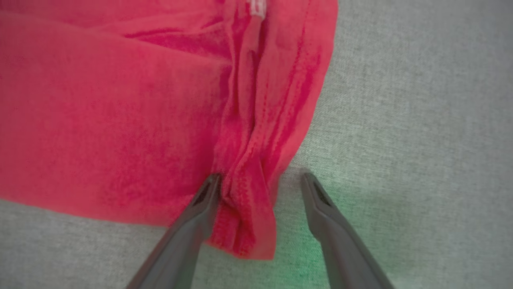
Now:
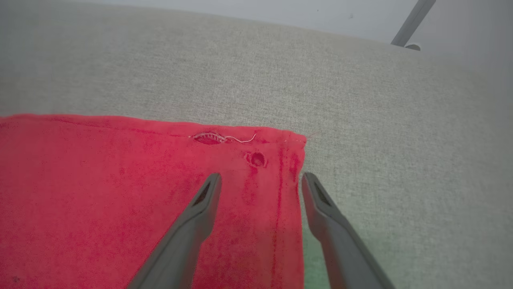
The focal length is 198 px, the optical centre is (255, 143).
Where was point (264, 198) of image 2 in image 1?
[266, 100]
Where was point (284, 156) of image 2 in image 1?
[298, 43]
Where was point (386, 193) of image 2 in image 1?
[424, 105]
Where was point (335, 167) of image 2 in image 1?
[365, 67]
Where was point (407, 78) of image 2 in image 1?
out of view
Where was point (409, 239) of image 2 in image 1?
[439, 161]
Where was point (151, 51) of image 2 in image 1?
out of view
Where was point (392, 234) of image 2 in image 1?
[421, 154]
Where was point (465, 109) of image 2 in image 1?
out of view
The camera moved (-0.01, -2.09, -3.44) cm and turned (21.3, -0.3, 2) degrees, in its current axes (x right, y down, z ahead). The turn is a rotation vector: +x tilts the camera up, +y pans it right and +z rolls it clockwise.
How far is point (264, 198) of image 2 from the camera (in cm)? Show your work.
In image 1: (266, 100)
Lens distortion: small
Without the rotation = (266, 100) rotated by (-21.3, 0.3, -2) degrees = (267, 174)
Parallax in y = 174 - 198 = -24 px
Pixels from centre = 174 - 143 = 31 px
Depth = (focal length * move down - pixels from centre * move ahead) / parallax = (198 * (-2.09) - 31 * (-3.44)) / (-24) = (-413.82 - (-106.64)) / (-24) = -307.18 / (-24) = 12.8 cm
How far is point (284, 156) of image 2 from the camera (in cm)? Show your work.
In image 1: (298, 43)
Lens distortion: small
Without the rotation = (298, 43) rotated by (-21.3, 0.3, -2) degrees = (293, 123)
Parallax in y = 123 - 156 = -33 px
Pixels from centre = 123 - 143 = -20 px
Depth = (focal length * move down - pixels from centre * move ahead) / parallax = (198 * (-2.09) - (-20) * (-3.44)) / (-33) = (-413.82 - 68.8) / (-33) = -482.62 / (-33) = 14.6 cm
